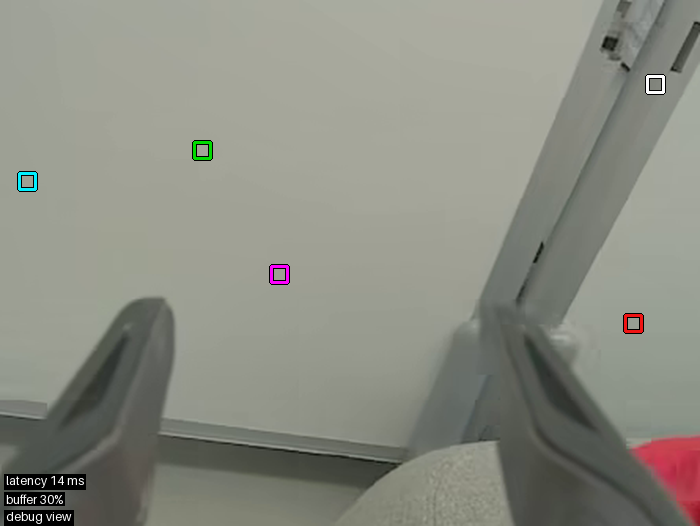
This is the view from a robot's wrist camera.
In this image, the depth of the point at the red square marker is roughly 66.9 centimeters.
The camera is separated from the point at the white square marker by 55.8 centimeters.
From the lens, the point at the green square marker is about 54.7 centimeters away.
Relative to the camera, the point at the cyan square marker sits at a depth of 54.4 centimeters.
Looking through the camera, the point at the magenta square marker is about 60.9 centimeters away.
